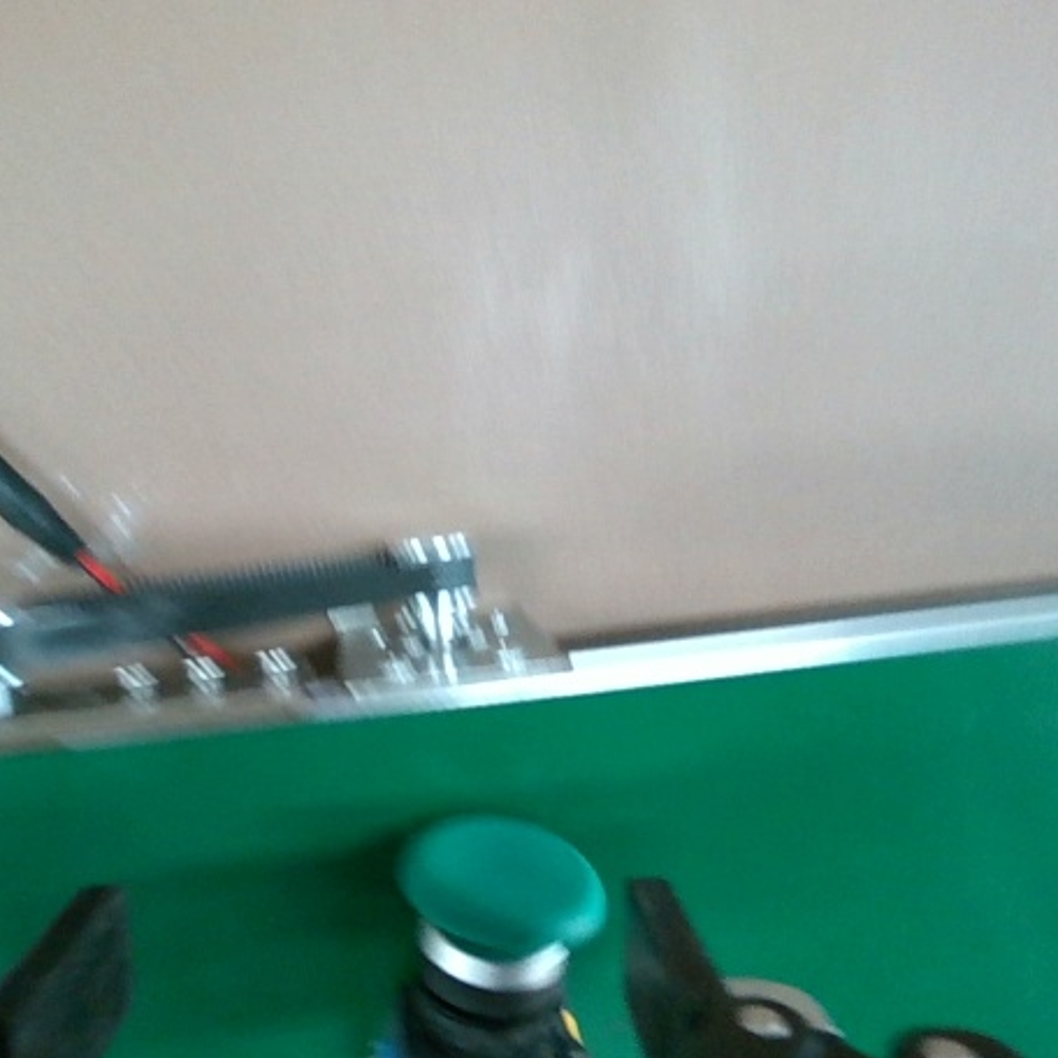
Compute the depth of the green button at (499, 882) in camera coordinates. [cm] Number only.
18.1
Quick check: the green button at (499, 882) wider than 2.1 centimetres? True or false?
True.
